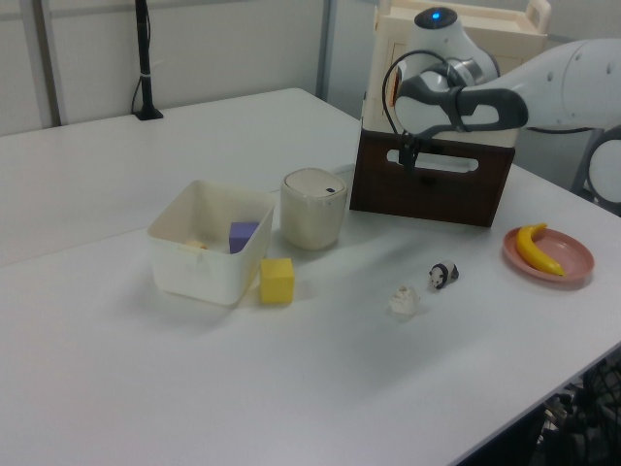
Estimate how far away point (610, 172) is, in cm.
62.5
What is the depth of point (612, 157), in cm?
62.3
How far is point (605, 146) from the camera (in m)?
0.636
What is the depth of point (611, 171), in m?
0.624
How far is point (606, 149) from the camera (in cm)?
63.3
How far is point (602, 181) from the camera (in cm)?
63.9
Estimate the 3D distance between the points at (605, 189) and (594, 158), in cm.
3.8
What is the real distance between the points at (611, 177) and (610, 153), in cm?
2.5
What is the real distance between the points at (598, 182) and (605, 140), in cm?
4.6
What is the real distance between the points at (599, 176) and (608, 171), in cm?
1.5
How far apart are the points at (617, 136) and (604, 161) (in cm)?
2.9
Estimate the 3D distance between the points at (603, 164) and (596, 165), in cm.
1.2
